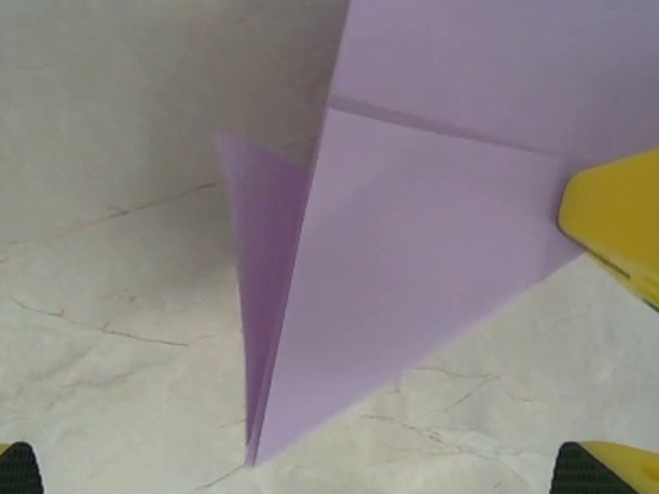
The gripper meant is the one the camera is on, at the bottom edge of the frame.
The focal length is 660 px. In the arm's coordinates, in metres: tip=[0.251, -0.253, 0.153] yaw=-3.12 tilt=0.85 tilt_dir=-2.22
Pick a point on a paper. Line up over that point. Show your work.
Paper: pixel (536, 31)
Going straight down, the gripper lands at: (39, 408)
Offset right in the picture ≈ 0.098 m
Offset up in the picture ≈ 0.103 m
Picture right, in the arm's axes = (cos(yaw), sin(yaw)) = (cos(-3.12), sin(-3.12)) = (-1.000, -0.022)
Picture up, in the arm's axes = (-sin(yaw), cos(yaw)) = (0.022, -1.000)
Move = offset right × picture right + offset up × picture up = 0.098 × (-1.000, -0.022) + 0.103 × (0.022, -1.000) = (-0.096, -0.105) m
Goal = tip + move = (0.251, -0.253) + (-0.096, -0.105) = (0.155, -0.358) m
Length of the move = √((-0.096)² + (-0.105)²) = 0.142 m
Lined up already (within 0.02 m)? 0.142 ≥ 0.02, so no
